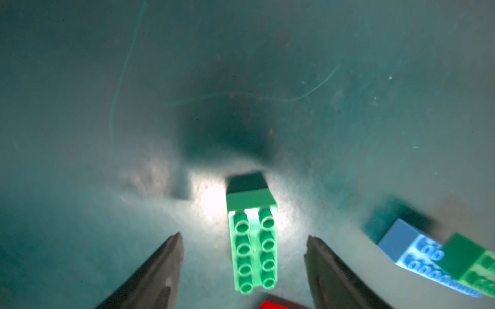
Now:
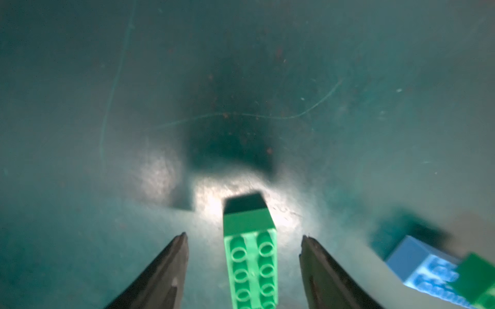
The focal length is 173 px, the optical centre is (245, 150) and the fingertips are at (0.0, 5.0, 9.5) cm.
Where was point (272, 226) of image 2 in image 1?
[273, 203]
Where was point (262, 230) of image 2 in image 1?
[264, 206]
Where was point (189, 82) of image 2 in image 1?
[197, 62]
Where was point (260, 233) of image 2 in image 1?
[262, 208]
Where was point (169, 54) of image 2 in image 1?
[179, 35]
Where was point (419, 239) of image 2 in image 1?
[409, 223]
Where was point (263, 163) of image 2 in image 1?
[265, 144]
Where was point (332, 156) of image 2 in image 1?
[329, 139]
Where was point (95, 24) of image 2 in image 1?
[109, 4]
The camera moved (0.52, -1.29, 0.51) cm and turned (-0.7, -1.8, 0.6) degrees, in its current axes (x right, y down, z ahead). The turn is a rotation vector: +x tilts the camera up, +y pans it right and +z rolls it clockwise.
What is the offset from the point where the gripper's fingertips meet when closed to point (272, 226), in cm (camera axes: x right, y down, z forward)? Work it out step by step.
Same point in image 1: (273, 203)
Lens distortion: small
Corrected for the turn = (273, 203) rotated by (0.7, 1.8, -0.6) degrees = (279, 201)
Shift in y = 201 - 226 = -25 px
Pixels from centre = 201 - 150 = 51 px
Depth = (focal length × move down - pixels from centre × move ahead) / shift = (173 × (-1.29) - 51 × 0.51) / (-25) = (-223.17 - 26.01) / (-25) = -249.18 / (-25) = 10.0 cm
Right of the camera ≈ 1.5 cm
Down from the camera ≈ 4.1 cm
Offset = (right, down, depth) - fingertips = (1.5, 4.1, 10.0) - (0.0, 5.0, 9.5) = (1.5, -0.9, 0.5) cm
Would closing now pinch that exact spot? maybe
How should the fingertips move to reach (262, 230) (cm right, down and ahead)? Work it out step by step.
Same point in image 1: (264, 206)
Lens distortion: small
Corrected for the turn = (264, 206) rotated by (0.7, 1.8, -0.6) degrees = (270, 204)
Shift in y = 204 - 230 = -26 px
Pixels from centre = 204 - 150 = 54 px
Depth = (focal length × move down - pixels from centre × move ahead) / shift = (173 × (-1.29) - 54 × 0.51) / (-26) = (-223.17 - 27.54) / (-26) = -250.71 / (-26) = 9.6 cm
Right of the camera ≈ 0.9 cm
Down from the camera ≈ 4.2 cm
Offset = (right, down, depth) - fingertips = (0.9, 4.2, 9.6) - (0.0, 5.0, 9.5) = (0.9, -0.8, 0.1) cm
Would closing now pinch that exact spot? yes
